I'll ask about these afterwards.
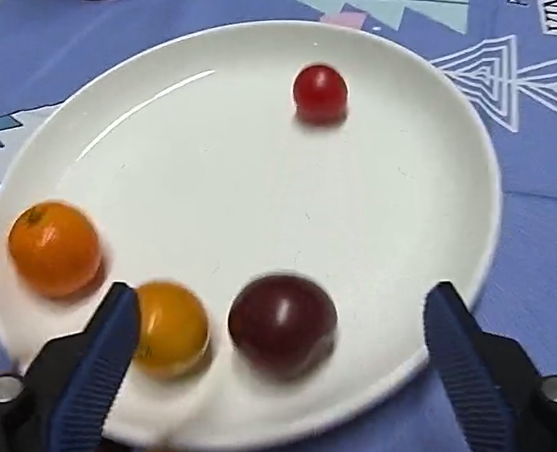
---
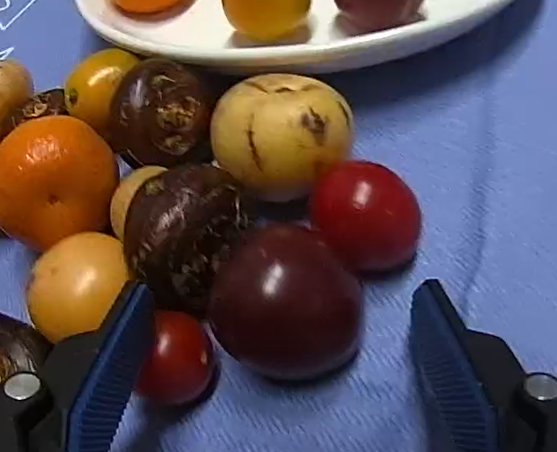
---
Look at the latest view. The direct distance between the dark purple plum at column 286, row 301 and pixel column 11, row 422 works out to 6.5 centimeters.
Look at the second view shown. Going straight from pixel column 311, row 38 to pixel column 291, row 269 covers 12.3 centimeters.
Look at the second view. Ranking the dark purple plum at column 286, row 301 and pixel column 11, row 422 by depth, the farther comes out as the dark purple plum at column 286, row 301.
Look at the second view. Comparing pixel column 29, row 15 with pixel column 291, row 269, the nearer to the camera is pixel column 291, row 269.
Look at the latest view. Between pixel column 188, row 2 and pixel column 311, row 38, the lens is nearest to pixel column 311, row 38.
